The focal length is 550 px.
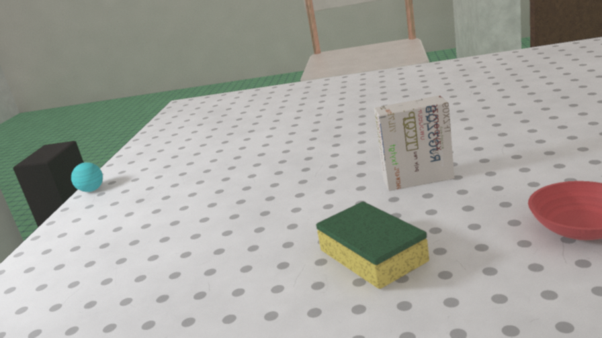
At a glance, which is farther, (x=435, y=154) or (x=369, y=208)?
(x=435, y=154)

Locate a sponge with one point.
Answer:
[373, 243]

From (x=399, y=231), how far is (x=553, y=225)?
121mm

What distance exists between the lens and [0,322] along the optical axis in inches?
19.47

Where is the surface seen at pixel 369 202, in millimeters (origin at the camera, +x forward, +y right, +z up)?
(576, 72, -35)

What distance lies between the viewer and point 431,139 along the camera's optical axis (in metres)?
0.570

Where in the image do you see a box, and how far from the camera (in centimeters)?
[415, 142], 57.0 centimeters

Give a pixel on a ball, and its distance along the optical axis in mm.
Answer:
(87, 177), 721 mm

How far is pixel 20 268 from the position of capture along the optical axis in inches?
22.86

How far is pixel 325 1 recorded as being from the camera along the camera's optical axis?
215.0cm

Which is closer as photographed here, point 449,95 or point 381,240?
point 381,240

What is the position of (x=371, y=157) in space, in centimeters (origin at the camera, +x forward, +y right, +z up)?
(68.2, 8.7, 1.5)

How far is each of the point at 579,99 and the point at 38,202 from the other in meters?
1.549

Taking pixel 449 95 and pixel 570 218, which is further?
pixel 449 95

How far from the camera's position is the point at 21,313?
19.74 inches

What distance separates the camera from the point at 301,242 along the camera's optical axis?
20.76 inches

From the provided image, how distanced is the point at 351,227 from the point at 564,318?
17.7 cm

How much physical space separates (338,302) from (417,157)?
20.7cm

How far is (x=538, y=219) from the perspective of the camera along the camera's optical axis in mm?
455

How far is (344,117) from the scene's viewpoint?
83.7 cm
